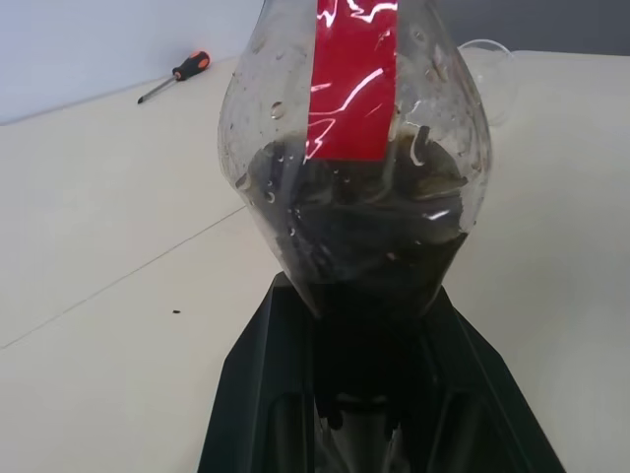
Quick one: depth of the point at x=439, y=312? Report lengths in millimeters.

Looks like 71 mm.

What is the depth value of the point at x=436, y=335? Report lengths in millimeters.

I'd estimate 66 mm.

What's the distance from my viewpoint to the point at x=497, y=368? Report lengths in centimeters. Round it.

Approximately 6 cm.

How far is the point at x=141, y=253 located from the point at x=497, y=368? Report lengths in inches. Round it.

Around 8 in.

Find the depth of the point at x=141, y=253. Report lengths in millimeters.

About 232 mm.

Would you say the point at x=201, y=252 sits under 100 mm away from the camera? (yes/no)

No

